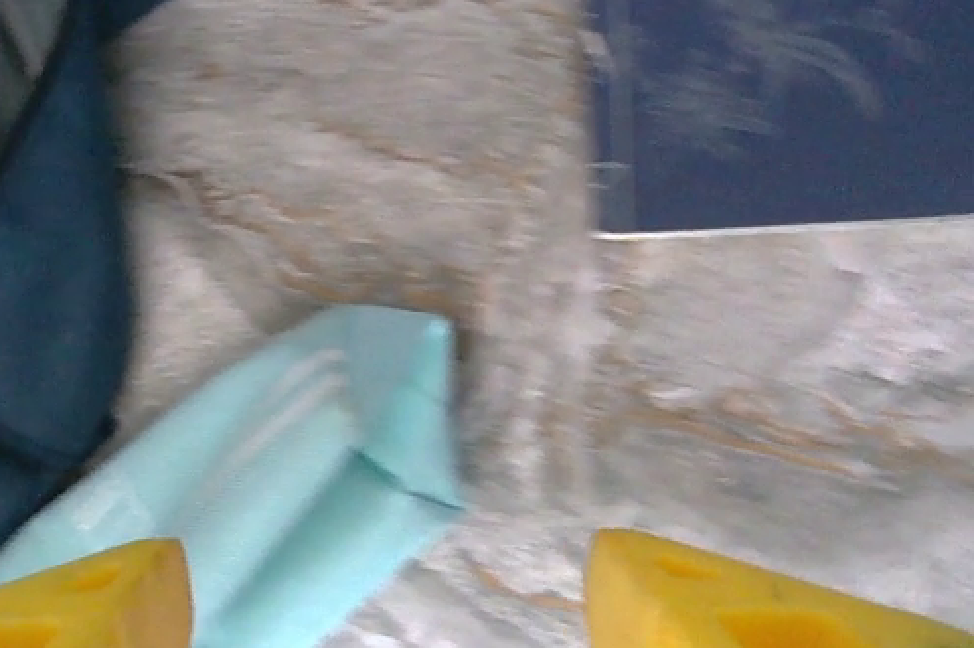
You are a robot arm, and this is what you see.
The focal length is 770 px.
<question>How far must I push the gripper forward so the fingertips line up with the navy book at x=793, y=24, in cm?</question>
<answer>13.5</answer>
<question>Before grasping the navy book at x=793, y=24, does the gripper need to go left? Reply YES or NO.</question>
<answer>NO</answer>
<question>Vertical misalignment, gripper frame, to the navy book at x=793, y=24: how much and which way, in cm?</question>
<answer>up 4.6</answer>
